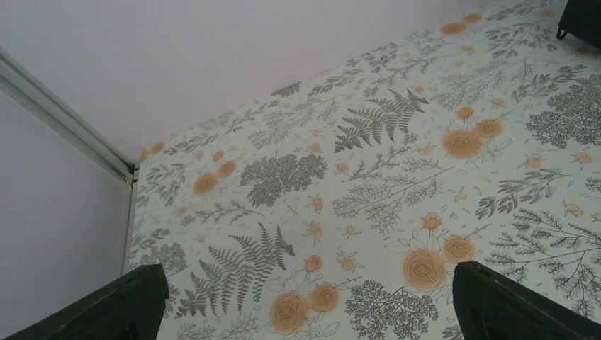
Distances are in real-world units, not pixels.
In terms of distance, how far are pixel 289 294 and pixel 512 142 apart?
0.317 metres

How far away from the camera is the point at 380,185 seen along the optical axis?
0.382m

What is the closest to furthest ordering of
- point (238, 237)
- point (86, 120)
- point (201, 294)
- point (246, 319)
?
point (246, 319) → point (201, 294) → point (238, 237) → point (86, 120)

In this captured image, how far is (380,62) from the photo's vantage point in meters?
0.529

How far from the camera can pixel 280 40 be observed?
1.643 feet

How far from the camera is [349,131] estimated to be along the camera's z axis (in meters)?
0.451

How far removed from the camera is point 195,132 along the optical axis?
560mm

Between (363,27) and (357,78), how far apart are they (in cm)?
9.0

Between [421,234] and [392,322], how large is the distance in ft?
0.318

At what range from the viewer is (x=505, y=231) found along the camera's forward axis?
308 mm

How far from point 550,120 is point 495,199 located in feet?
0.447

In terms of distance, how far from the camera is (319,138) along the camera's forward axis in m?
0.461

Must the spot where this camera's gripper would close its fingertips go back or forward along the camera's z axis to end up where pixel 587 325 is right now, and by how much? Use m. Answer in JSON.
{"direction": "back", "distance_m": 0.039}

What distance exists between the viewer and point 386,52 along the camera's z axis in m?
0.541

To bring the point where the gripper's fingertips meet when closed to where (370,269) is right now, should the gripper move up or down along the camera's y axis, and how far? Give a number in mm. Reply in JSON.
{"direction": "down", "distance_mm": 72}

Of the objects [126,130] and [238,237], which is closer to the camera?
[238,237]

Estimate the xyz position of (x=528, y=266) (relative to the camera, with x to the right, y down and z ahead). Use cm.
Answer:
(21.2, 9.1, 28.4)

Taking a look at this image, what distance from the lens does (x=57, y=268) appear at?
38.1 cm

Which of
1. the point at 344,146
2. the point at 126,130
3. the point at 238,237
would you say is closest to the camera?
the point at 238,237

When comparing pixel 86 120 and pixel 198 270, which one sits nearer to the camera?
pixel 198 270

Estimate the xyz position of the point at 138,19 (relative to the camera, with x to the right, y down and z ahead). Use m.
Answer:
(-0.227, -0.209, 0.423)

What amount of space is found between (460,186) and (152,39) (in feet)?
1.520

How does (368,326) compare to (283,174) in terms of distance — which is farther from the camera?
(283,174)

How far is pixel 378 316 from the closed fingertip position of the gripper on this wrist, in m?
0.237

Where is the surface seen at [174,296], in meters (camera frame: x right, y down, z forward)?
(-0.154, 0.154, 0.368)

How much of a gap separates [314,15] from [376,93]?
0.522ft

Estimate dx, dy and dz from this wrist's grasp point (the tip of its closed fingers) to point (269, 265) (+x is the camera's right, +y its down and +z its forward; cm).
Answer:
(-3.9, 7.8, 26.3)
